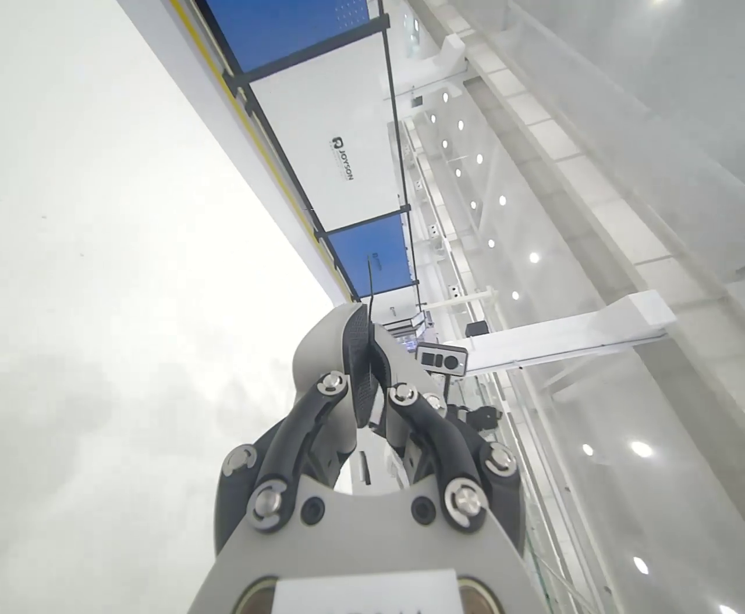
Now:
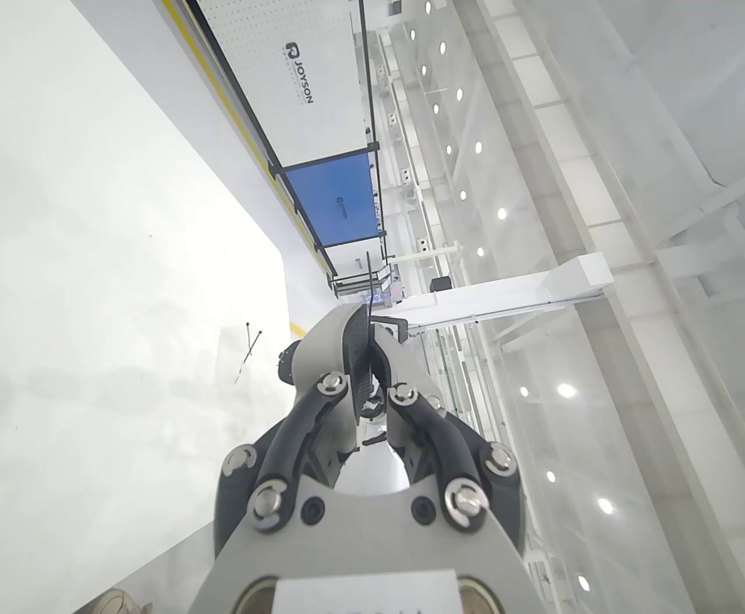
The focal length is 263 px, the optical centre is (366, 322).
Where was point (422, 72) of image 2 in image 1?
[444, 145]
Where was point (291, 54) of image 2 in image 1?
[336, 146]
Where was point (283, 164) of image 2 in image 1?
[326, 229]
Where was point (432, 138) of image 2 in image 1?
[456, 197]
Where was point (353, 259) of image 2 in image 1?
[387, 308]
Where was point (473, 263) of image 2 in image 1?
[509, 307]
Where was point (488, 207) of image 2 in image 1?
[519, 253]
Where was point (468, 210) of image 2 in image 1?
[498, 257]
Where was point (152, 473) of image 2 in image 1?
hidden
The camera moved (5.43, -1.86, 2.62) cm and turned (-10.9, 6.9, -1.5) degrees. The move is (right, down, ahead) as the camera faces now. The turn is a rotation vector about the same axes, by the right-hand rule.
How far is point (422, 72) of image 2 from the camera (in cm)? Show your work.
In image 1: (444, 145)
Lens distortion: small
Without the rotation = (444, 145) rotated by (10.9, -6.9, 1.5) degrees = (426, 70)
Parallax in x = 426 - 422 = 4 px, too small to triangulate
Depth by eye ≈ 523.4 cm
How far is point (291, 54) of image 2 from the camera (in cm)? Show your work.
In image 1: (336, 146)
Lens distortion: small
Without the rotation = (336, 146) rotated by (10.9, -6.9, 1.5) degrees = (301, 55)
Parallax in x = 301 - 291 = 10 px
Pixels from centre = 301 - 366 = -65 px
Depth = (focal length × move right - pixels from centre × move ahead) / parallax = (263 × 5.43 - (-65) × 2.62) / 10 = (1428.09 - (-170.3)) / 10 = 1598.39 / 10 = 159.8 cm
